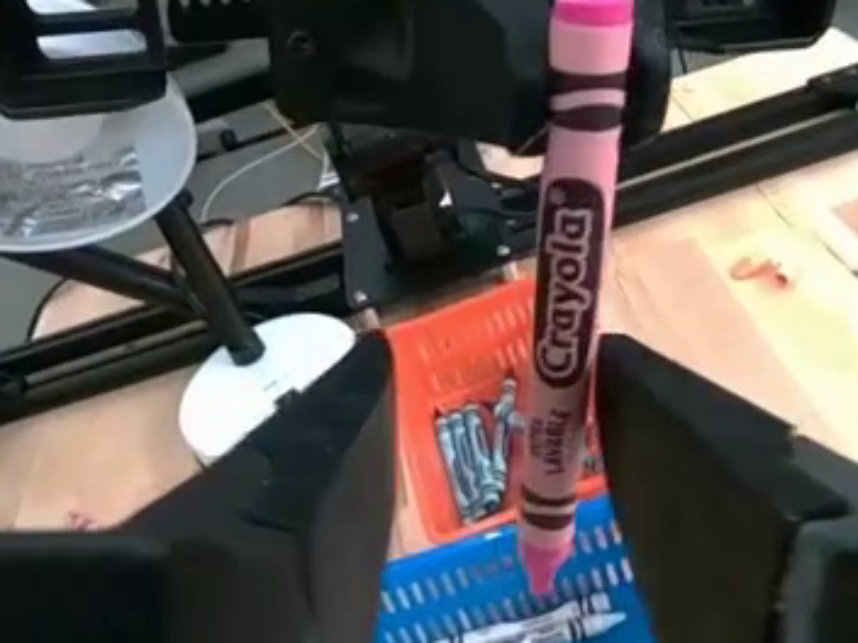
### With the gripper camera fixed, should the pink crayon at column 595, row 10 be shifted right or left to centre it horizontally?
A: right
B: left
B

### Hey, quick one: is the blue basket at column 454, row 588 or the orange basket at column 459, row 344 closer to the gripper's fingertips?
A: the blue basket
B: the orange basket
A

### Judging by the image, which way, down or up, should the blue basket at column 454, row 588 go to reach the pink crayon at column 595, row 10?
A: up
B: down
A

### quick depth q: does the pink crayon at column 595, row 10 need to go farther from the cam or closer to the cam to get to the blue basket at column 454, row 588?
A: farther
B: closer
A

